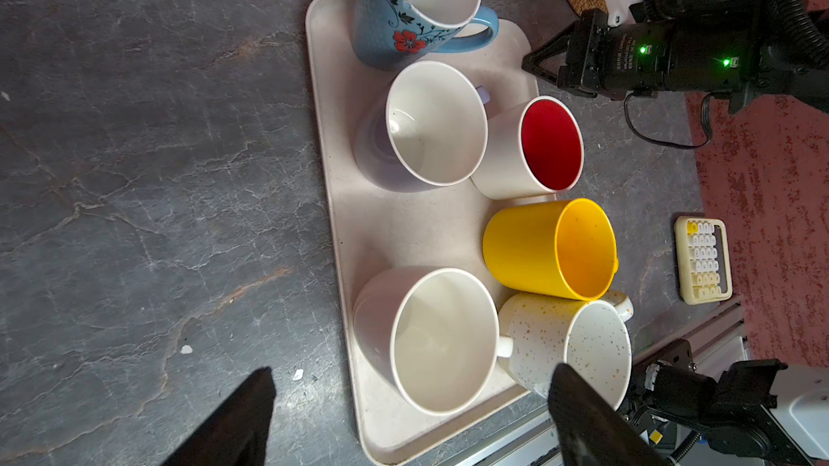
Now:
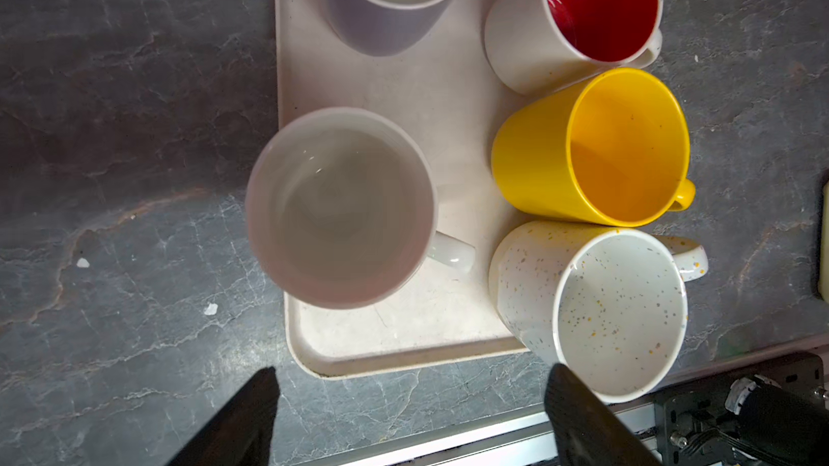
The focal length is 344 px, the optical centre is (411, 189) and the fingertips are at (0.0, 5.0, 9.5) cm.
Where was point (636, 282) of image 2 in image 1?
[594, 328]
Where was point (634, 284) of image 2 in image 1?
[593, 329]
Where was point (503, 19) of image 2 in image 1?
[487, 161]
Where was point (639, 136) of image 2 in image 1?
[584, 233]
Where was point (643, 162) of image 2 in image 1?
[590, 250]
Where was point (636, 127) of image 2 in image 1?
[582, 227]
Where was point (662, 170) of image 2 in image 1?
[602, 255]
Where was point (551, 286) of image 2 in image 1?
[558, 351]
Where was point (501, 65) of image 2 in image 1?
[484, 183]
